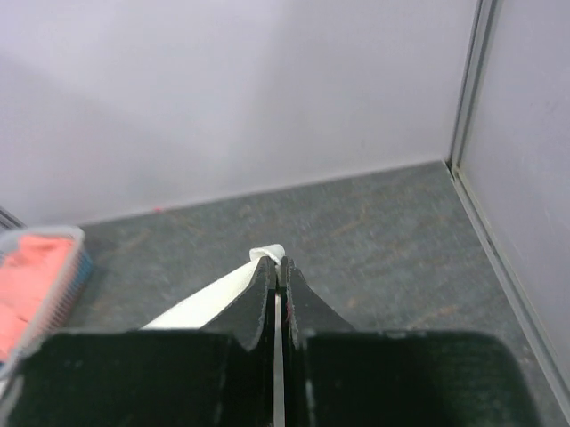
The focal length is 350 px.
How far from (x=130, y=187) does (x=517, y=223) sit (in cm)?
86.6

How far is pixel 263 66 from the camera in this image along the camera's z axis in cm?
66.5

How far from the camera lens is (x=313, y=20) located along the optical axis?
0.604m

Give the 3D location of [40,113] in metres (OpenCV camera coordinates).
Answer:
(-0.513, -0.214, 0.728)

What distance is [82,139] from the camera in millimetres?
780

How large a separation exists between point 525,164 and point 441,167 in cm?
25.7

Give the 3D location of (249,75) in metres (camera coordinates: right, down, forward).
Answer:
(-0.065, -0.272, 0.677)

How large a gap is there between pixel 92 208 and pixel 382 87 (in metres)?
0.807

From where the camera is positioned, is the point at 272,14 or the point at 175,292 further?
the point at 175,292

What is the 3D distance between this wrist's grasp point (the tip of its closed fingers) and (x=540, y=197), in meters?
0.566

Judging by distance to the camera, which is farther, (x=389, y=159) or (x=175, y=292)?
(x=389, y=159)

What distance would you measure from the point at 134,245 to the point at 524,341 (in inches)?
33.43

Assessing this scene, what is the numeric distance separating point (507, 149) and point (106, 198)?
0.929 m

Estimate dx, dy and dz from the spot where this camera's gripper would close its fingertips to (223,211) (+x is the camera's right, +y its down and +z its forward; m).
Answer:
(-0.150, -0.029, 0.743)

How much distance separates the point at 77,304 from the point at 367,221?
2.291 ft

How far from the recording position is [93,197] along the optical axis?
3.023 ft

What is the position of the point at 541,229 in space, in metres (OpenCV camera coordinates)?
(0.414, 0.024, 0.551)

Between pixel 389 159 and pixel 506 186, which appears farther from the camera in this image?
pixel 389 159

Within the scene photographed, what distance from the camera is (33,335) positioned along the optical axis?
2.190 feet

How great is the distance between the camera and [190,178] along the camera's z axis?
0.880 meters

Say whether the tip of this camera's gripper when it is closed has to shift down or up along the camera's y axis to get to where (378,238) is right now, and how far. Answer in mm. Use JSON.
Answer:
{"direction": "down", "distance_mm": 31}

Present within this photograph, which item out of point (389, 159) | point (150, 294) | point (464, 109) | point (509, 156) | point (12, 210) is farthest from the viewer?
point (12, 210)

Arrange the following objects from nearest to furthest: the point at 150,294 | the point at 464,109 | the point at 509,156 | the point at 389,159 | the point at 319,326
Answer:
the point at 319,326 < the point at 509,156 < the point at 464,109 < the point at 150,294 < the point at 389,159

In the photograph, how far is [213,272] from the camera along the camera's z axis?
0.781 m

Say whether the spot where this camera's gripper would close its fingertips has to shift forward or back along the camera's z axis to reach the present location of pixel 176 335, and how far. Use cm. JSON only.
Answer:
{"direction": "back", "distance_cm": 11.5}

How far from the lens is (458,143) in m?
0.796

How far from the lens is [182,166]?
0.849 meters
